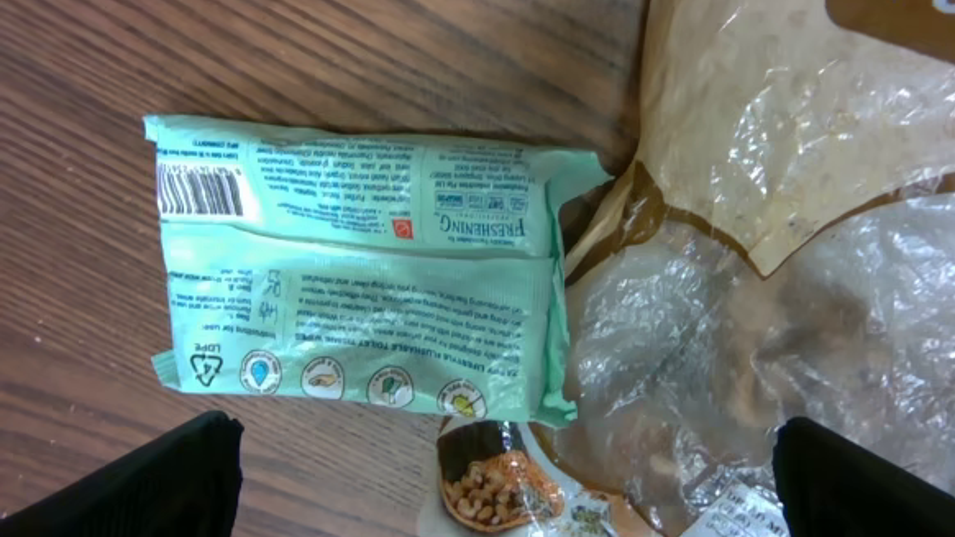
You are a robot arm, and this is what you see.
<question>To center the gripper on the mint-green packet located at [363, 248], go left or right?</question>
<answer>left</answer>
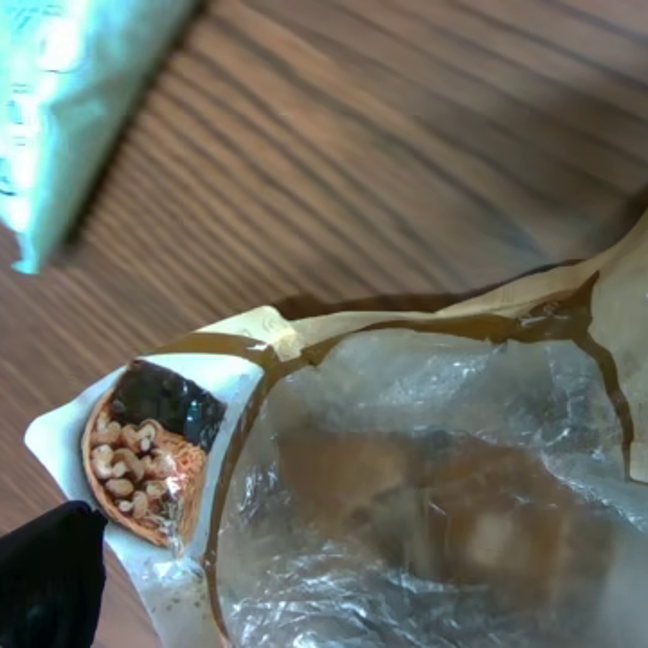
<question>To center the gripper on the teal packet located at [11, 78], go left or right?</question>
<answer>left</answer>
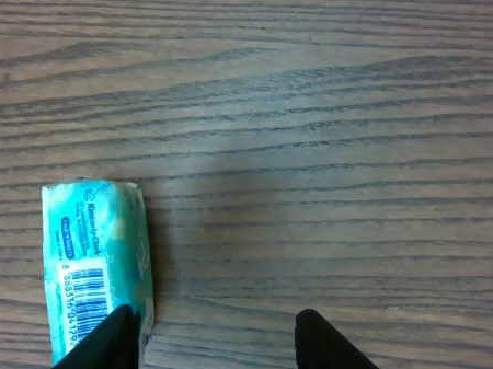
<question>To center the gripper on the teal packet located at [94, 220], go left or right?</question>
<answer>left</answer>
